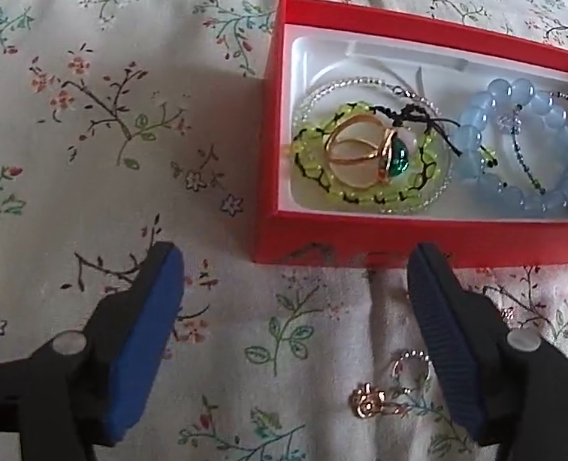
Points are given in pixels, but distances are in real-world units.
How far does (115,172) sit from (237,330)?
0.079 m

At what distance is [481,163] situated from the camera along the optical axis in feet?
0.556

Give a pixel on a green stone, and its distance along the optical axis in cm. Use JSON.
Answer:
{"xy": [398, 158], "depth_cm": 16.1}

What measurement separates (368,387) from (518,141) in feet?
0.399

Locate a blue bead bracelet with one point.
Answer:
(527, 144)

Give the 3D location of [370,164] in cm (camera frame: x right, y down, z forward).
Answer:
(3.0, -2.3, 15.7)

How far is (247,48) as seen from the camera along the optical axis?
212 millimetres

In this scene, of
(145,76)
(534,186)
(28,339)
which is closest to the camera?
(28,339)

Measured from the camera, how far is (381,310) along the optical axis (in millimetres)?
187

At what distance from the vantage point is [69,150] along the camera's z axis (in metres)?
0.178

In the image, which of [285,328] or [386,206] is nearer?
[386,206]

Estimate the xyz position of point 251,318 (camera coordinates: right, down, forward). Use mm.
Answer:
(-12, 34, 174)

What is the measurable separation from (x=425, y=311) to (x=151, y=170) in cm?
12.3

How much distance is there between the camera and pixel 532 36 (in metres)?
0.261

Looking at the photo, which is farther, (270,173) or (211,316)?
(211,316)

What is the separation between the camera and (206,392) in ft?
0.528

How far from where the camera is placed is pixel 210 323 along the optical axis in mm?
169

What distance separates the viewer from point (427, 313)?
0.103 m

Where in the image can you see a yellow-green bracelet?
(312, 174)

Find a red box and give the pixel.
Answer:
(451, 245)

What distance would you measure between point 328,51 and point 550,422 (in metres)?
0.160
